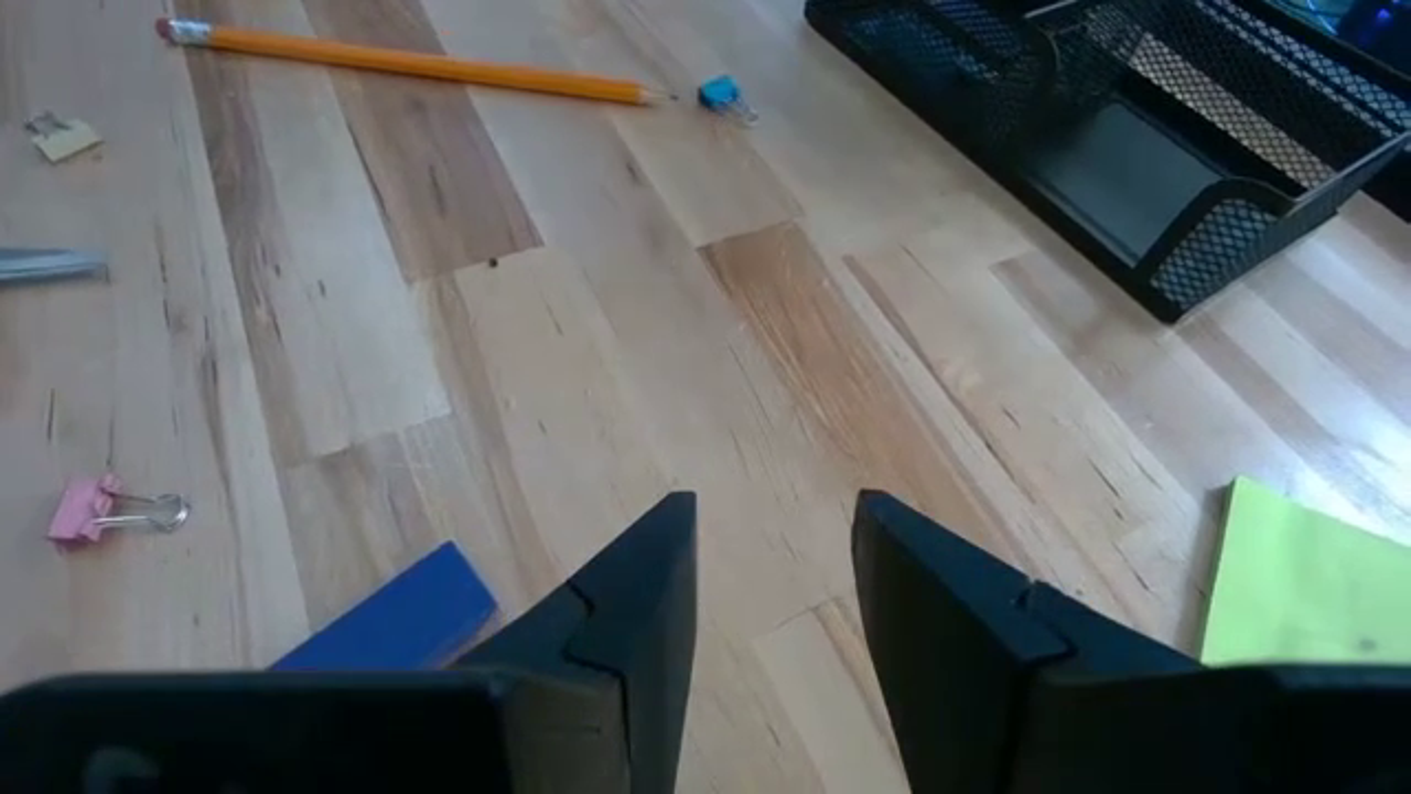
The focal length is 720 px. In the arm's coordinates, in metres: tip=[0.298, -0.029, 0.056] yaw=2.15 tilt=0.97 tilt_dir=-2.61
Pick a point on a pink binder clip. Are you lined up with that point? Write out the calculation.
Pink binder clip: at (100, 512)
Spot straight below the gripper: (741, 651)
Error right in the image: about -0.149 m
Error up in the image: about 0.024 m
Image right, in the arm's axes = (cos(yaw), sin(yaw)) = (cos(2.15), sin(2.15)) = (-0.547, 0.837)
Image up, in the arm's axes = (-sin(yaw), cos(yaw)) = (-0.837, -0.547)
Move = error right * image right + error up * image up = -0.149 * (-0.547, 0.837) + 0.024 * (-0.837, -0.547) = (0.061, -0.138) m
Goal = tip + move = (0.298, -0.029) + (0.061, -0.138) = (0.359, -0.167) m
Distance to move = sqrt(0.061^2 + (-0.138)^2) = 0.151 m
Lined up (within 0.02 m)? 0.151 >= 0.02, so no
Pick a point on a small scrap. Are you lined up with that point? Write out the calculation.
Small scrap: at (62, 135)
Spot straight below the gripper: (741, 651)
Error right in the image: about -0.220 m
Error up in the image: about 0.153 m
Image right, in the arm's axes = (cos(yaw), sin(yaw)) = (cos(2.15), sin(2.15)) = (-0.547, 0.837)
Image up, in the arm's axes = (-sin(yaw), cos(yaw)) = (-0.837, -0.547)
Move = error right * image right + error up * image up = -0.220 * (-0.547, 0.837) + 0.153 * (-0.837, -0.547) = (-0.008, -0.268) m
Goal = tip + move = (0.298, -0.029) + (-0.008, -0.268) = (0.290, -0.297) m
Distance to move = sqrt((-0.008)^2 + (-0.268)^2) = 0.268 m
Lined up (within 0.02 m)? 0.268 >= 0.02, so no
